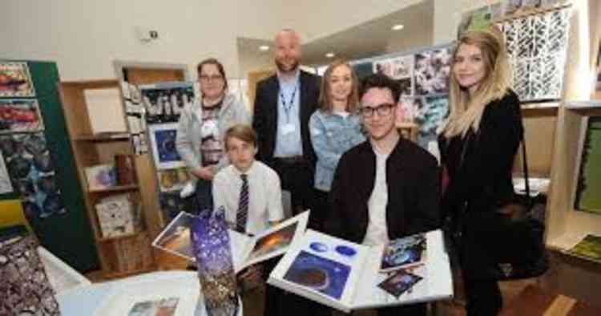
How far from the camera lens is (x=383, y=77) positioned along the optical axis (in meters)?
1.28

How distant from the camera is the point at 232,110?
2.19 meters

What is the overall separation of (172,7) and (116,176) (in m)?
2.49

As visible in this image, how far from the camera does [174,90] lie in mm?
3008

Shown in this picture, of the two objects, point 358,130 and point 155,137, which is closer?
point 358,130

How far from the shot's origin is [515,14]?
1748 mm

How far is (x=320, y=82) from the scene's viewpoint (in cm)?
214

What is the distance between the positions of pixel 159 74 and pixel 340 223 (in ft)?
12.5

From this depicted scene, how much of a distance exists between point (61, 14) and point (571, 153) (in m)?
4.30

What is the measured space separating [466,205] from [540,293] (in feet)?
1.66

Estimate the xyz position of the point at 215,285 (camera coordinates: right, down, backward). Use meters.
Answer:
(-0.19, 0.28, -0.78)

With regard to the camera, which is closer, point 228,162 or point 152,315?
point 152,315

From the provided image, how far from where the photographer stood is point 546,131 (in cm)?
194

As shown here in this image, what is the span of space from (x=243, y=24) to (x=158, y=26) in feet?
4.31

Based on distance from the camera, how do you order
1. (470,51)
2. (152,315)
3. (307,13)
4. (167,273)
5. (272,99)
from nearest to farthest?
(152,315), (167,273), (470,51), (272,99), (307,13)

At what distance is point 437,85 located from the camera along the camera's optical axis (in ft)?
7.50

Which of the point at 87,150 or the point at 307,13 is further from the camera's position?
the point at 307,13

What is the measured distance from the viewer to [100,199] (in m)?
2.91

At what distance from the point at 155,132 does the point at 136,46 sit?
1664 mm

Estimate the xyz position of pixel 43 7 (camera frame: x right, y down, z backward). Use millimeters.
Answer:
(-2458, -1438, -3354)

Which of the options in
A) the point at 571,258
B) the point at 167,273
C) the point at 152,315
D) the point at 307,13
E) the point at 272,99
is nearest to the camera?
the point at 152,315

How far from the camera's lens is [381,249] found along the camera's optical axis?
1032 mm

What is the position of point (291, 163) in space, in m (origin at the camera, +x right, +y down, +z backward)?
(-0.06, 0.03, -2.10)
